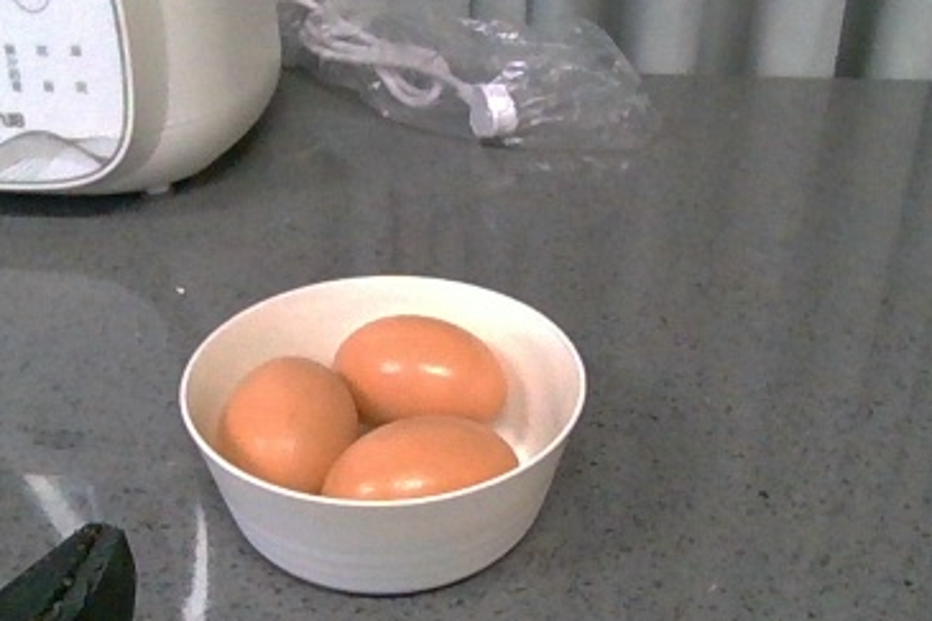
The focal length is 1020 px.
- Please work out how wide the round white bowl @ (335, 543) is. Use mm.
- I'd put it at 110 mm.
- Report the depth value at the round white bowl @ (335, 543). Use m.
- It's about 0.27 m away.
